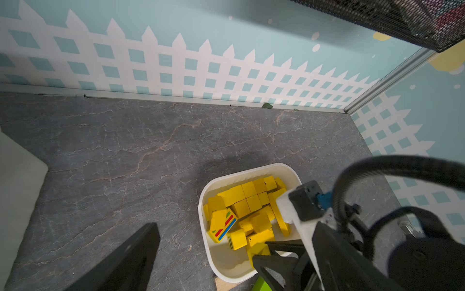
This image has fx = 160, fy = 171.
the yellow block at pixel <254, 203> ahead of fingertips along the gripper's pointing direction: 20.0 centimeters
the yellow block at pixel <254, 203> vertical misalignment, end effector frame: 18.9 centimeters down
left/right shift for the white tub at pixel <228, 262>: 1.2 centimeters left
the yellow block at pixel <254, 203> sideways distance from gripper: 4.4 centimeters right
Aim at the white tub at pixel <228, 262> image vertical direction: Down
